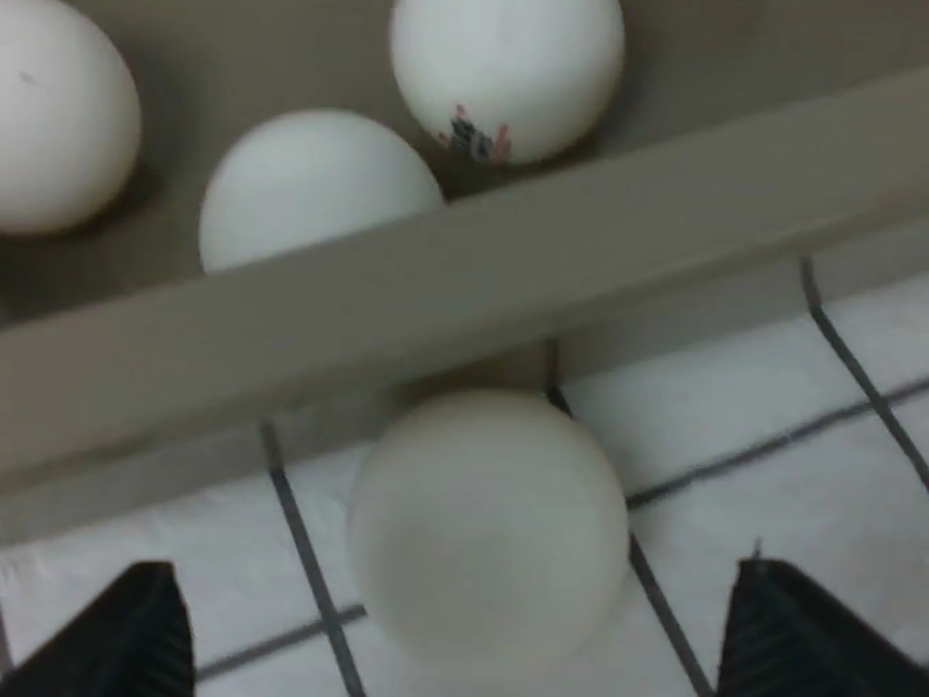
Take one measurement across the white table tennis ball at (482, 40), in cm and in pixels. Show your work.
Physical span ~ 4.0 cm
Edge pixels: (391, 40), (624, 40)
Span in pixels = 624 - 391 = 233 px
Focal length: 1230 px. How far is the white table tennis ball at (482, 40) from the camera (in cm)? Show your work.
Depth = focal length * physical span / span in pixels = 1230 * 4.0 / 233 = 21.1 cm
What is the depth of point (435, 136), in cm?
21.6
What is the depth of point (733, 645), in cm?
11.4
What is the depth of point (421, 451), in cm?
17.6
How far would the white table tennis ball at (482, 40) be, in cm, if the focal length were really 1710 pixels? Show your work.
Depth = focal length * physical span / span in pixels = 1710 * 4.0 / 233 = 29.4 cm
